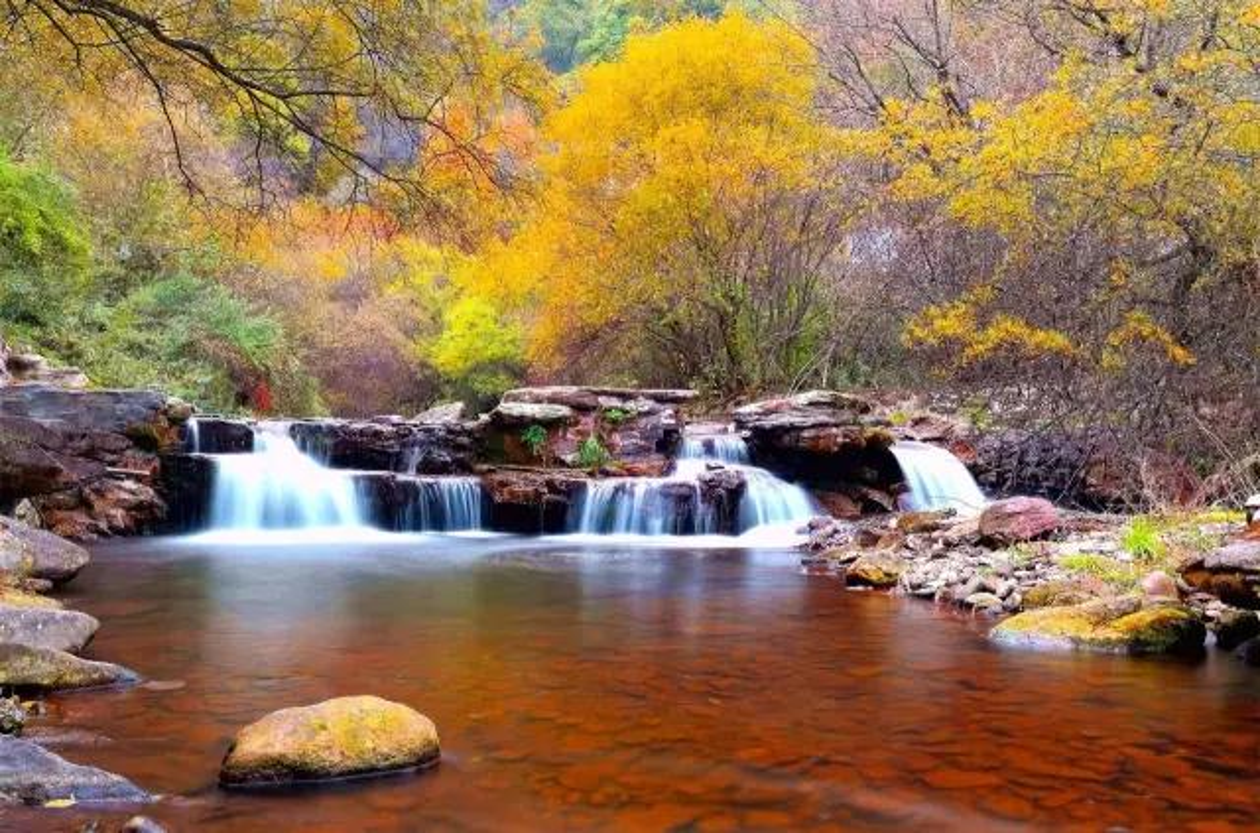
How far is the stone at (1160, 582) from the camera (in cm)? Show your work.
Opposite edges: (1140, 584), (1180, 589)
Physical span ≈ 31.4 cm
Span in the image = √((1180 − 1140)² + (589 − 584)²) = 40 px
Focal length ≈ 1090 px
Depth = focal length × physical span / span in the image = 1090 × 31.4 / 40 = 855.6 cm
